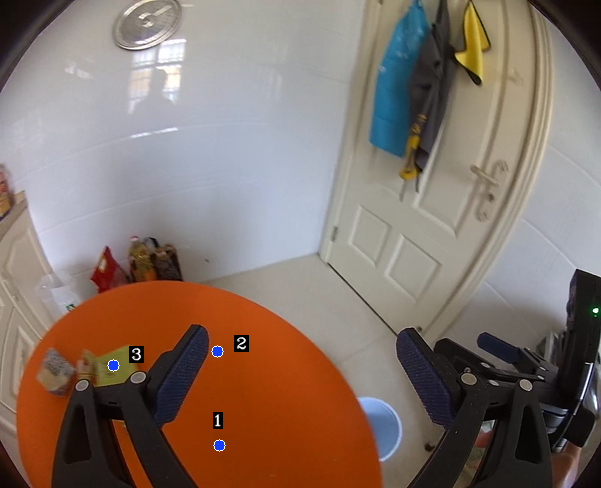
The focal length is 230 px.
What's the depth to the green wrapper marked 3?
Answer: about 22.8 centimeters
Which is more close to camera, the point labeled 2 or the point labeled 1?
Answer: the point labeled 1
